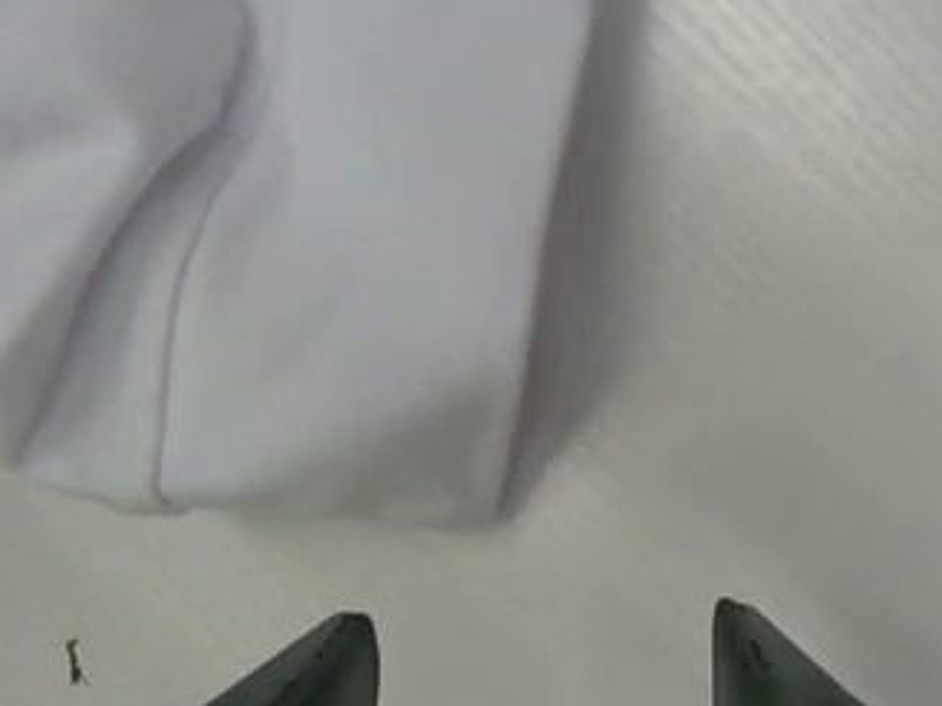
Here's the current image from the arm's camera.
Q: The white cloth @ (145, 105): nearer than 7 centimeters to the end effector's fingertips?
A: No.
